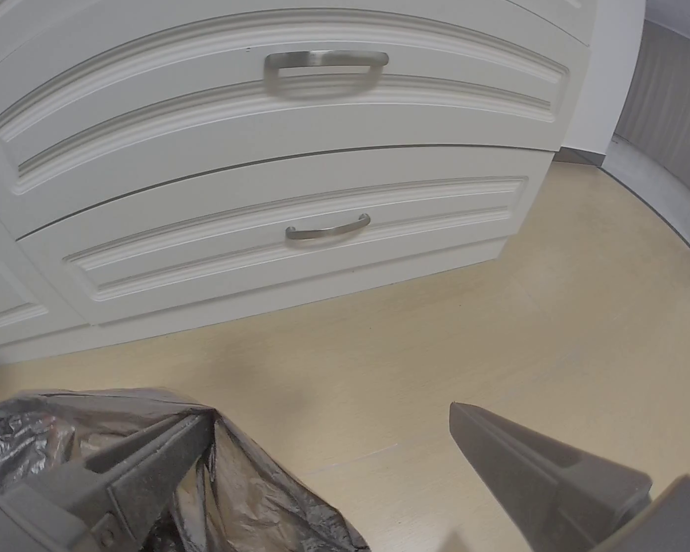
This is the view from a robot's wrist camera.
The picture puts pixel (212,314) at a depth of 38.3 centimeters.
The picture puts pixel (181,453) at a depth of 6.1 centimeters.
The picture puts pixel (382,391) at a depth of 34.4 centimeters.
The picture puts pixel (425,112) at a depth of 24.7 centimeters.
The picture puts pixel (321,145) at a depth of 24.3 centimeters.
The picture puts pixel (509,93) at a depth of 25.1 centimeters.
